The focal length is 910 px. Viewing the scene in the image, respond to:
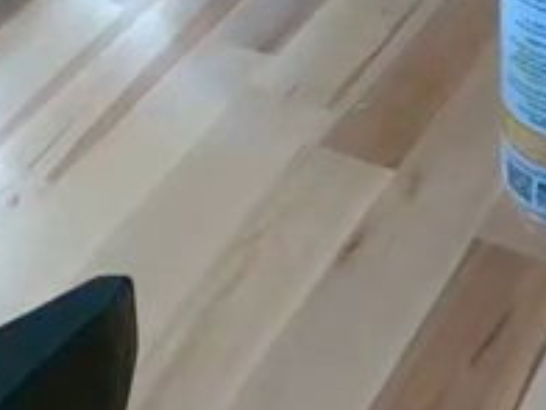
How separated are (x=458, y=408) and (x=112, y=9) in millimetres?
297

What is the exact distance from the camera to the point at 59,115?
0.434 metres

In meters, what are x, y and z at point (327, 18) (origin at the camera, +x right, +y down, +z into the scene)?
(0.028, -0.094, 0.449)

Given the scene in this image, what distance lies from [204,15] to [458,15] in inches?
5.16

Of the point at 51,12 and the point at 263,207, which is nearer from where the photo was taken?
the point at 263,207

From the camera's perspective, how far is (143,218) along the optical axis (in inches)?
14.95

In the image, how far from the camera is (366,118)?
39.6cm

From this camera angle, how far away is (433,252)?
0.339m

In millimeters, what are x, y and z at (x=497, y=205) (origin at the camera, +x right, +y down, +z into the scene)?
(88, 0, 349)

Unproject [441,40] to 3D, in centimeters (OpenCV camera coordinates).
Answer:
(8.0, -7.8, 42.2)

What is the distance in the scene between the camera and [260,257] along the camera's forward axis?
0.354 metres

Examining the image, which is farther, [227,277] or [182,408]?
[227,277]

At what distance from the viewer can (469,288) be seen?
0.325m

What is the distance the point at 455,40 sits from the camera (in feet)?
1.379

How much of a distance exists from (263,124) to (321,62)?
0.154 feet

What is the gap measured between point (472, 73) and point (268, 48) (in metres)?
0.101

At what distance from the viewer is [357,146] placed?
1.262 feet

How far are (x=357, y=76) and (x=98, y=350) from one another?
33.5 cm

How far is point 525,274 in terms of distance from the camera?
0.324m

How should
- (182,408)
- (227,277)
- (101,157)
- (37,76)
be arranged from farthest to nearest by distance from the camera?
1. (37,76)
2. (101,157)
3. (227,277)
4. (182,408)

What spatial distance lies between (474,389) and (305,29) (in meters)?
0.215

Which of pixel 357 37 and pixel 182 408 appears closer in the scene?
pixel 182 408

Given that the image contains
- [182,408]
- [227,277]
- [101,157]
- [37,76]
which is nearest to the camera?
[182,408]
